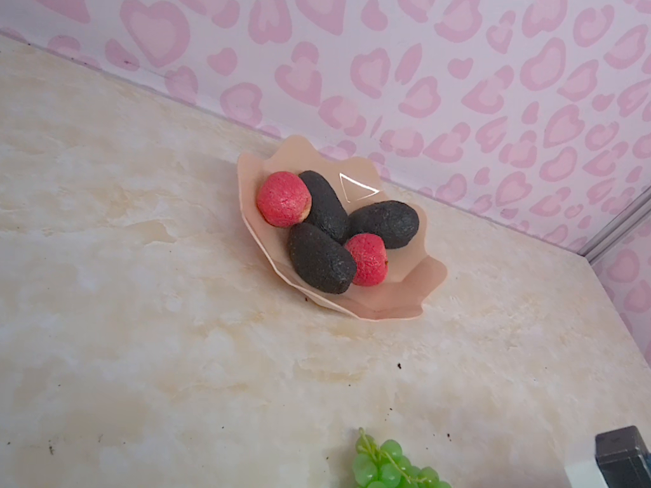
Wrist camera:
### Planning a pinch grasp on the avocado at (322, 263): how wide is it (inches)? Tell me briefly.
The avocado at (322, 263) measures 2.0 inches across.

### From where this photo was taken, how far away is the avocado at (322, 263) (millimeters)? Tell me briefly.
From the viewpoint of this photo, the avocado at (322, 263) is 438 millimeters away.

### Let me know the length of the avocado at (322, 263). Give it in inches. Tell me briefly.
Taking its longest dimension, the avocado at (322, 263) measures about 3.2 inches.

